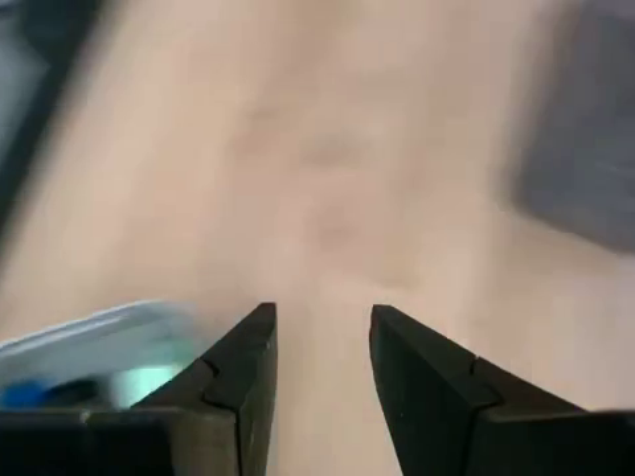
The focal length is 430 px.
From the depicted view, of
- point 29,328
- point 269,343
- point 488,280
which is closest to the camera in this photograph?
point 269,343

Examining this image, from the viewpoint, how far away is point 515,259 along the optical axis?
0.30m

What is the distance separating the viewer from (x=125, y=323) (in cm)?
25.0

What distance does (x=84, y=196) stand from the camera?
26.4 centimetres

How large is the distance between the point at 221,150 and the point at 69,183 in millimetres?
101

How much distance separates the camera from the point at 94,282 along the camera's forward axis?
25.7 centimetres

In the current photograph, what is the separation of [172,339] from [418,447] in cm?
21.1

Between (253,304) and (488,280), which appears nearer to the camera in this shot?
(253,304)

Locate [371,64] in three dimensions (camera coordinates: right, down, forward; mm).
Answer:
(37, -123, 308)

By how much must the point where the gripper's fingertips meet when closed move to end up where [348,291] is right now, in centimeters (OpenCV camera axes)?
(1.9, 1.4, 17.0)

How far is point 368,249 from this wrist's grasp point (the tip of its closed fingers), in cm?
18.0

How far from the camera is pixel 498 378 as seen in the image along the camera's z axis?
69 millimetres

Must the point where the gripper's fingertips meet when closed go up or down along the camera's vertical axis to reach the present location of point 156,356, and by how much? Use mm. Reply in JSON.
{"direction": "down", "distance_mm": 52}

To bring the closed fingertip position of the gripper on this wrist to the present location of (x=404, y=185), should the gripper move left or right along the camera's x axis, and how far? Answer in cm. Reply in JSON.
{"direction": "right", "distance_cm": 5.7}

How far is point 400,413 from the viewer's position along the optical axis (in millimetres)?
86

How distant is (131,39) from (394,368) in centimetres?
29.3

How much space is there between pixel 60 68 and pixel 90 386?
20.2 centimetres

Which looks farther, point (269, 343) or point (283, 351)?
point (283, 351)

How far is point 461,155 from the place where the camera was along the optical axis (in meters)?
0.31

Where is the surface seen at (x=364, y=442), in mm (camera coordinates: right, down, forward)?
(29, 126, 266)

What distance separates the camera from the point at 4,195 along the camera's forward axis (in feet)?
0.82

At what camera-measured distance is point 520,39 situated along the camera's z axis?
0.33 metres

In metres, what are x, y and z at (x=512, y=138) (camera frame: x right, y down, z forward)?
(0.136, -0.070, 0.314)

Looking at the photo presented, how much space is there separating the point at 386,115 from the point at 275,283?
0.458 feet

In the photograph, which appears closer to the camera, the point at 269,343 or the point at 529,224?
the point at 269,343

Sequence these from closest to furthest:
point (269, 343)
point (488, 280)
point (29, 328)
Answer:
point (269, 343) < point (29, 328) < point (488, 280)

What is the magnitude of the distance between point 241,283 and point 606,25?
1.084 feet
